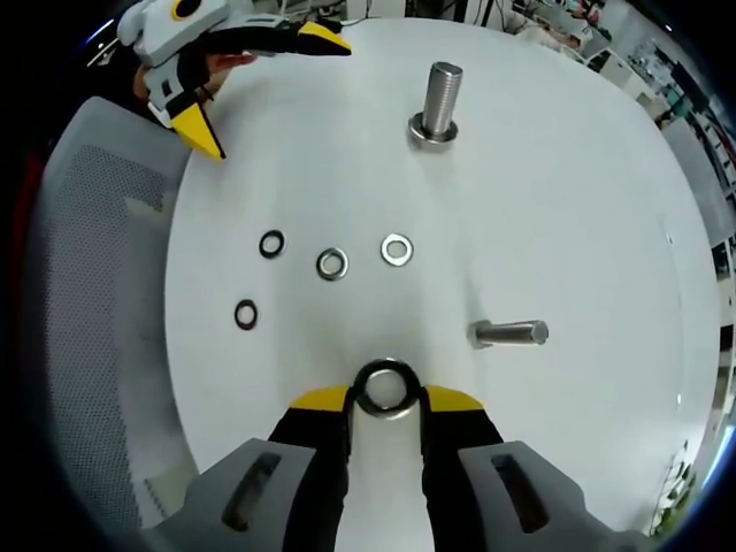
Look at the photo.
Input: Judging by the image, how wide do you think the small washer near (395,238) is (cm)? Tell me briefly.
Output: Best guess: 2 cm.
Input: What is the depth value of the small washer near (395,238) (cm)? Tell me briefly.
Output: Roughly 14 cm.
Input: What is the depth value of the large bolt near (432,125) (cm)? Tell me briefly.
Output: 14 cm.
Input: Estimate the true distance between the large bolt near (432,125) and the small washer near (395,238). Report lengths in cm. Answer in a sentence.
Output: That's roughly 8 cm.
